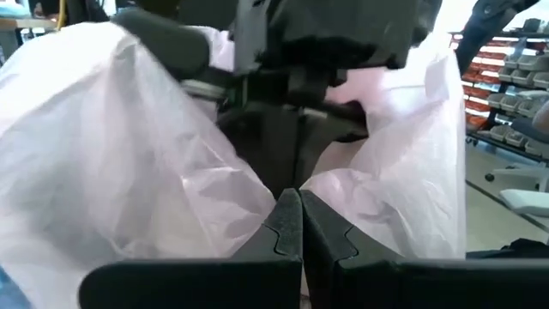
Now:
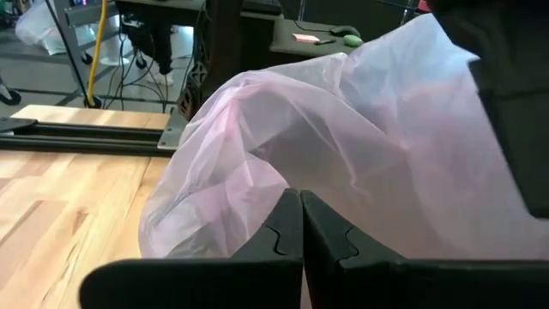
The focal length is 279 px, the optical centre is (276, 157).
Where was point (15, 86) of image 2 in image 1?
out of view
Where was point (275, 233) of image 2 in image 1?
on the gripper
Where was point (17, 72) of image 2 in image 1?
out of view
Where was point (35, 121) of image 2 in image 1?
out of view
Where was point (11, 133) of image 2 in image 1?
out of view
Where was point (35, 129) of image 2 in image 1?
out of view
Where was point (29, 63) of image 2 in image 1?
out of view
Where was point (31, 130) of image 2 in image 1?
out of view
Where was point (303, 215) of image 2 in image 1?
on the gripper
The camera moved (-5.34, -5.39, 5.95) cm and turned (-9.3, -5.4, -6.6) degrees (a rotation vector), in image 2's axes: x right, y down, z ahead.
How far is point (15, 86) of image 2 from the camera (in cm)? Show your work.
In image 1: out of view, so can't triangulate
Depth ≈ 210.0 cm
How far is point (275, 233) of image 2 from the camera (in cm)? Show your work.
In image 1: it moves with the camera, so can't triangulate
Depth ≈ 7.0 cm
